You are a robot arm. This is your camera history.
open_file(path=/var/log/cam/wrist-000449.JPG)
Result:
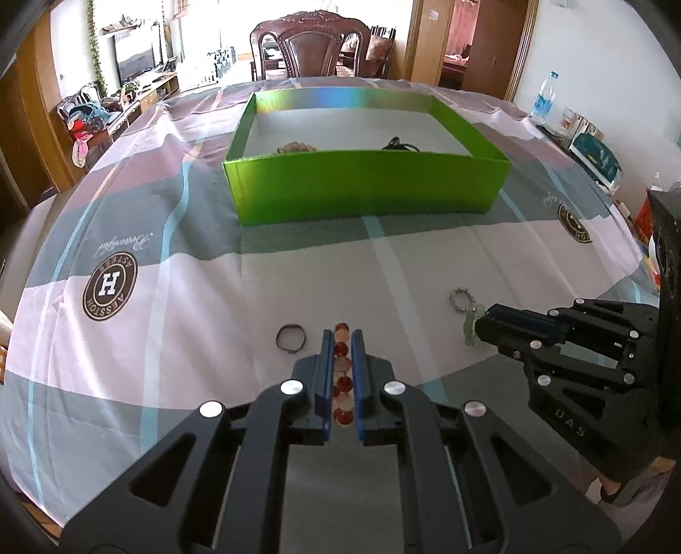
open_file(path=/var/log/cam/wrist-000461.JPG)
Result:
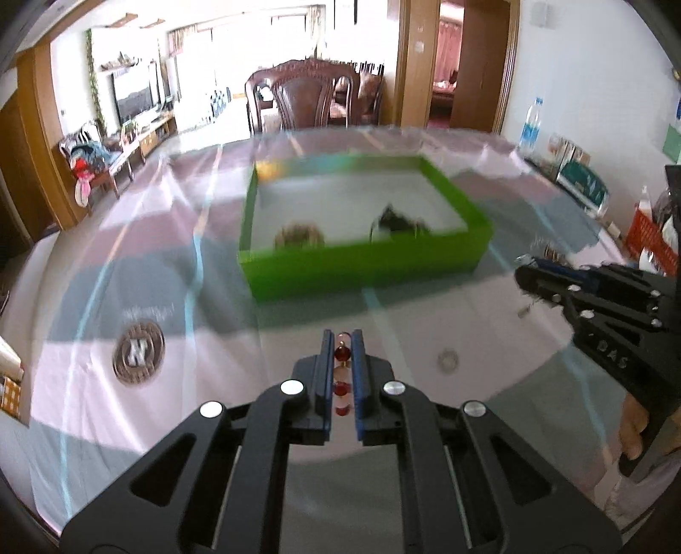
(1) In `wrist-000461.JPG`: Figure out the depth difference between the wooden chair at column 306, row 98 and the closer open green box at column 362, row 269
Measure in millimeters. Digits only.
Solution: 590
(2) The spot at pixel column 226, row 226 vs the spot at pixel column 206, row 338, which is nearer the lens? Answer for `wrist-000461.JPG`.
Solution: spot at pixel column 206, row 338
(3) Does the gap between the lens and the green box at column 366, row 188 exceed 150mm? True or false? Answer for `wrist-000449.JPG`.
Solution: True
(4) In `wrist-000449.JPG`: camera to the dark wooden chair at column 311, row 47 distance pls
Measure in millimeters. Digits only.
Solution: 704
